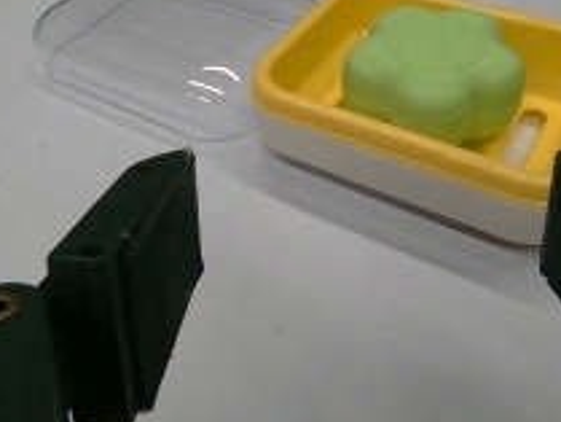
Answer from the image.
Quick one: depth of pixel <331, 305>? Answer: About 19.3 centimeters
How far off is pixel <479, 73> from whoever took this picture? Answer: About 19.1 centimeters
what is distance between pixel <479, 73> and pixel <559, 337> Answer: About 8.9 centimeters
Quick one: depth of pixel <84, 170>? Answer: About 24.8 centimeters
